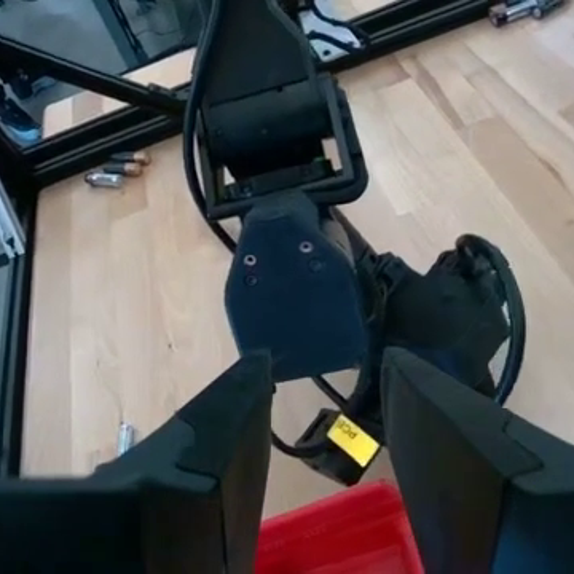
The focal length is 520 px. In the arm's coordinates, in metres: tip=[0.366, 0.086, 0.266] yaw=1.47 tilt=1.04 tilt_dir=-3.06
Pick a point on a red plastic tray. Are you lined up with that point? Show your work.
Red plastic tray: pixel (345, 534)
Spot straight below the gripper: below the picture
Offset right in the picture ~ -0.040 m
Offset up in the picture ~ 0.014 m
Picture right, in the arm's axes = (cos(yaw), sin(yaw)) = (cos(1.47), sin(1.47)) = (0.101, 0.995)
Picture up, in the arm's axes = (-sin(yaw), cos(yaw)) = (-0.995, 0.101)
Move = offset right * picture right + offset up * picture up = -0.040 * (0.101, 0.995) + 0.014 * (-0.995, 0.101) = (-0.018, -0.038) m
Goal = tip + move = (0.366, 0.086) + (-0.018, -0.038) = (0.348, 0.048) m
Length of the move = sqrt((-0.018)**2 + (-0.038)**2) = 0.042 m
Lined up (within 0.02 m)? 0.042 >= 0.02, so no
